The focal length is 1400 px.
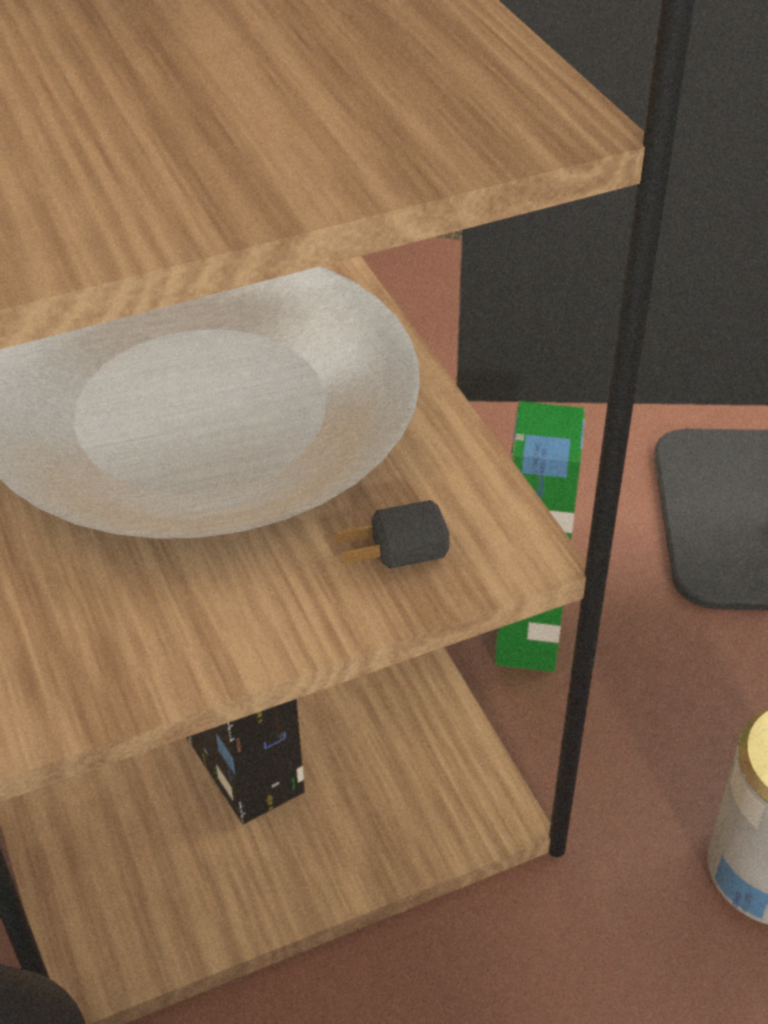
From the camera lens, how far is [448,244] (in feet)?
3.983

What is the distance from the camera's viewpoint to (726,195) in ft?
2.588

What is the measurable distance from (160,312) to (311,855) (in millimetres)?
308

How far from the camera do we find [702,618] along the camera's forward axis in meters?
0.912

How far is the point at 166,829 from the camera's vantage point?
78.8 cm

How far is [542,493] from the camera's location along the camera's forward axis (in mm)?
774

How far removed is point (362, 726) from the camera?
837 millimetres

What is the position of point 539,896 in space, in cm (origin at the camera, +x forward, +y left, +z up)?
(77.2, -8.5, -21.1)

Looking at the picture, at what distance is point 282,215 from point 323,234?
0.015 metres

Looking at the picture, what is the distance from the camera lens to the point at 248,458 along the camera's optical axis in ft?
2.230

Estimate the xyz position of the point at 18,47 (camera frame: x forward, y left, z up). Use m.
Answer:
(0.530, 0.138, 0.175)

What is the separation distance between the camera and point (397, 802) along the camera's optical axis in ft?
2.622

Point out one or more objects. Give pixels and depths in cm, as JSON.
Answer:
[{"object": "plug", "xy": [400, 535], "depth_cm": 62.2}]

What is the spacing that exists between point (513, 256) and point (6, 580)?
0.360 meters

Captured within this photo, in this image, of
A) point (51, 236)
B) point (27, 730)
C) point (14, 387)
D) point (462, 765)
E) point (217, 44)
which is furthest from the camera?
point (462, 765)

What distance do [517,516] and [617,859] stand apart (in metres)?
0.243

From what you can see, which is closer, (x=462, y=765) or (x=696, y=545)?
(x=462, y=765)

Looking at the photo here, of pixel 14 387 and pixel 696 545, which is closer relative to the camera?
pixel 14 387
